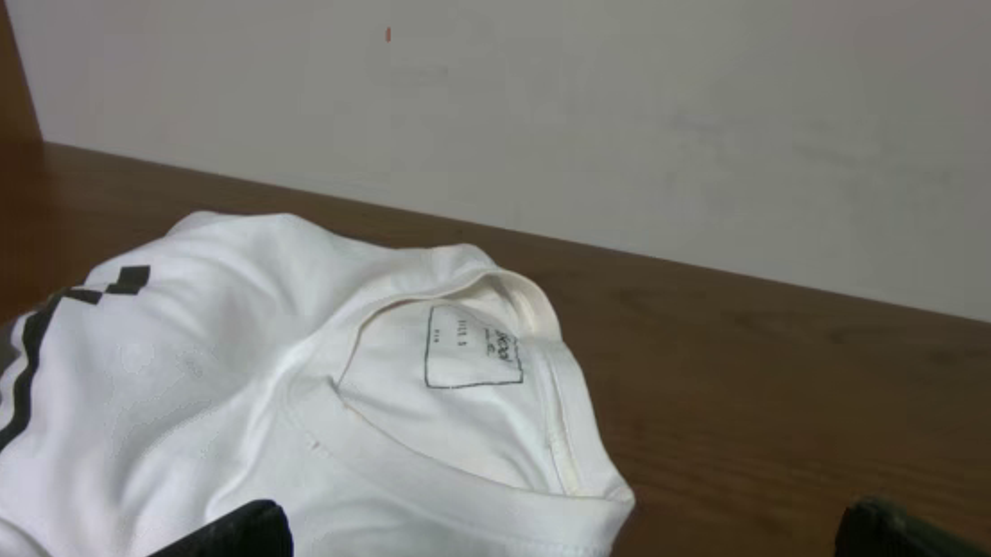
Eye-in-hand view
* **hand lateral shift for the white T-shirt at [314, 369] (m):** left 0.10
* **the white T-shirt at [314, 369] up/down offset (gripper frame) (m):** down 0.05
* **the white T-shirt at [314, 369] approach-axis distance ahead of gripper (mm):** 132
